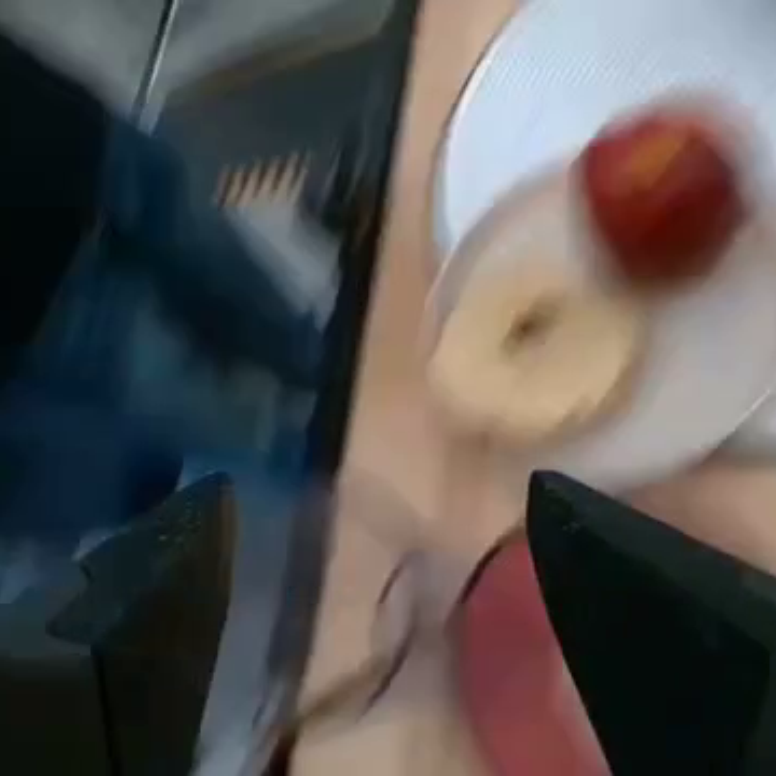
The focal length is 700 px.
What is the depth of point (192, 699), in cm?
8.3
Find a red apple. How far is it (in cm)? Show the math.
Location: (658, 171)
Edge pixels: (635, 117), (695, 276)
Span in the image = √((695 − 635)² + (276 − 117)²) = 170 px
True span ≈ 7.5 cm
Depth = focal length × true span ÷ span in the image = 700 × 7.5 ÷ 170 = 30.9 cm
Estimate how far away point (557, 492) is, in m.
0.10
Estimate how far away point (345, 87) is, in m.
0.58
